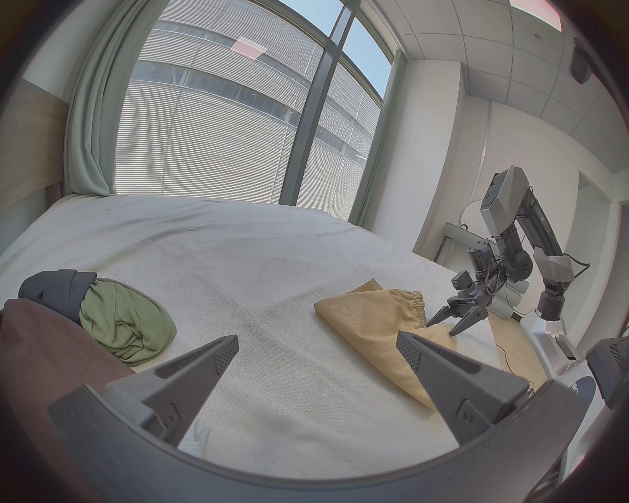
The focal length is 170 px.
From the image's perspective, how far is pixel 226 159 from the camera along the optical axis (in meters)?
1.028

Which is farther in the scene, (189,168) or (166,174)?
(189,168)

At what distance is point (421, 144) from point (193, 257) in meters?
2.356

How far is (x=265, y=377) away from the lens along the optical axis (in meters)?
0.162

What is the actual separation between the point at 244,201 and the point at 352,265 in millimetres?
885

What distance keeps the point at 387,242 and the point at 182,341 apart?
1167 mm

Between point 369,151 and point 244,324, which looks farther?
point 369,151

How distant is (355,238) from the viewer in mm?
923

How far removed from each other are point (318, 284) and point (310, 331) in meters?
0.143

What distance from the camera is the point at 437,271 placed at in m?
0.775

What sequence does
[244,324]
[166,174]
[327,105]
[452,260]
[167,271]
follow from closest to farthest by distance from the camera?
1. [244,324]
2. [167,271]
3. [166,174]
4. [327,105]
5. [452,260]

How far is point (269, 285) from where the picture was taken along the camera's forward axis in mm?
324

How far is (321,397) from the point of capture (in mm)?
156

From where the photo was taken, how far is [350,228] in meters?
1.199

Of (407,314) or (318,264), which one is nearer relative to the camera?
(407,314)

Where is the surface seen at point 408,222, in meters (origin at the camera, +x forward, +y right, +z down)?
(1.837, 1.116, -0.352)

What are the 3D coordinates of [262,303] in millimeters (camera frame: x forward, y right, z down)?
(273, -87, 87)

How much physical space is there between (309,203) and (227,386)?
1.721 m

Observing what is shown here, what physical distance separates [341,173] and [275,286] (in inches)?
72.34

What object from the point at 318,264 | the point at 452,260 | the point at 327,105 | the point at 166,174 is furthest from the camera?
the point at 452,260

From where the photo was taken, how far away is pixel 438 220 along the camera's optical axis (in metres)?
2.129

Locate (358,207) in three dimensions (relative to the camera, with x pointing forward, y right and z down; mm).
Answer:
(2032, 552, -552)

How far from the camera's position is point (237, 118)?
3.067 ft
